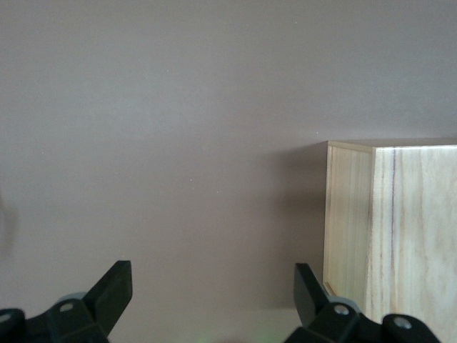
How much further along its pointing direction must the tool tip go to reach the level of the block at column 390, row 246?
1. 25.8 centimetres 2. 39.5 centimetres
1.

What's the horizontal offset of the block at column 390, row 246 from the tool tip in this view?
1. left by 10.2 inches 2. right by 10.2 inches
2.

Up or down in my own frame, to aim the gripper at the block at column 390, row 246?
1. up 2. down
2.

